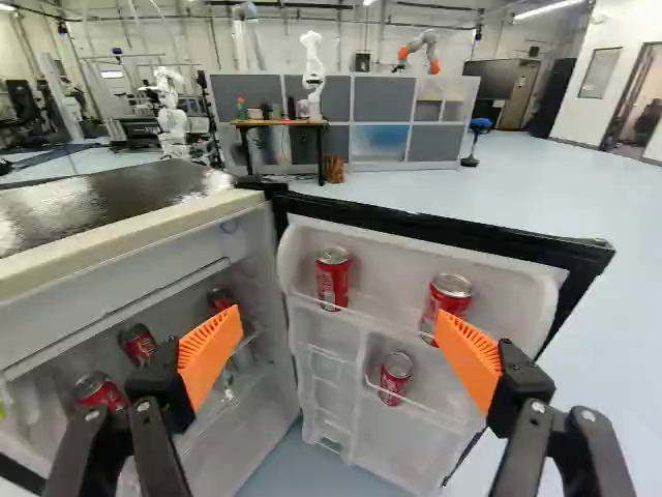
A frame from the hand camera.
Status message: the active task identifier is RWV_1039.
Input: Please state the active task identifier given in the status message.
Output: RWV_1039
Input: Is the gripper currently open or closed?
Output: It is open.
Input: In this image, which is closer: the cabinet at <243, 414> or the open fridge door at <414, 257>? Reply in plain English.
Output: The open fridge door is nearer.
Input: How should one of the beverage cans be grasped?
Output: Gently around its sides, without crushing it.
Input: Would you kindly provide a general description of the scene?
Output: The photograph shows a spacious indoor workspace resembling a robotics laboratory, with a small refrigerator standing open in the foreground. Red beverage cans are placed on the door shelves and inside the compartment. In the background, there are robotic arms, grey partition panels and a table.
